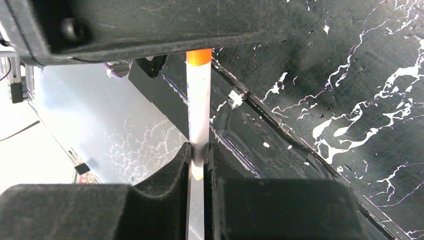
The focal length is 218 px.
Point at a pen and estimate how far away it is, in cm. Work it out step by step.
Position in the image: (198, 110)
Edge pixels: (188, 114), (209, 114)
Span in the image = 209 - 188 = 21 px
Real span ≈ 1.2 cm
Depth = focal length * real span / span in the image = 218 * 1.2 / 21 = 12.5 cm
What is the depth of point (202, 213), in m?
0.389
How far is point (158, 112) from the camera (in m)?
0.364
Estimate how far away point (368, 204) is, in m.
0.225
